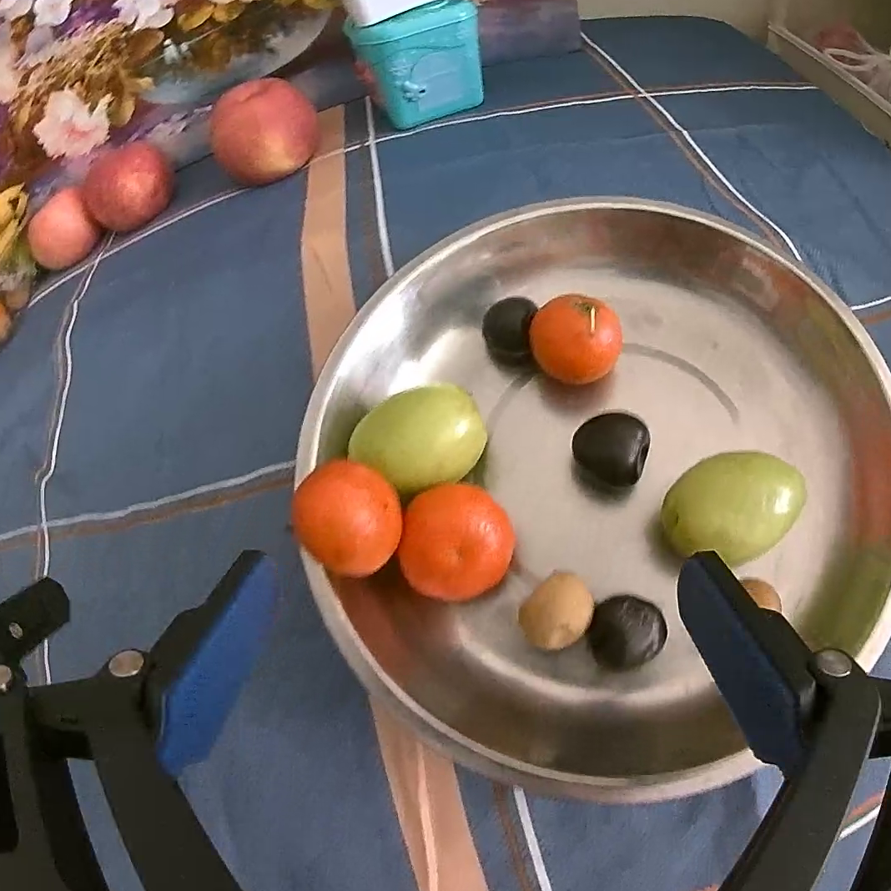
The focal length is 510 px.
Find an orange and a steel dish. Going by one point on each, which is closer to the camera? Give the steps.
Orange: at (346, 517), depth: about 14.4 cm
Steel dish: at (853, 375), depth: about 16.7 cm
Comparison: 14.4 < 16.7
Closer: orange
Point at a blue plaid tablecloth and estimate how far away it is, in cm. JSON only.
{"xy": [161, 375], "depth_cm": 24.5}
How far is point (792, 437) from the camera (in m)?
0.183
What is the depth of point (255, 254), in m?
0.267
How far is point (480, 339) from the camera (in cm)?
22.3
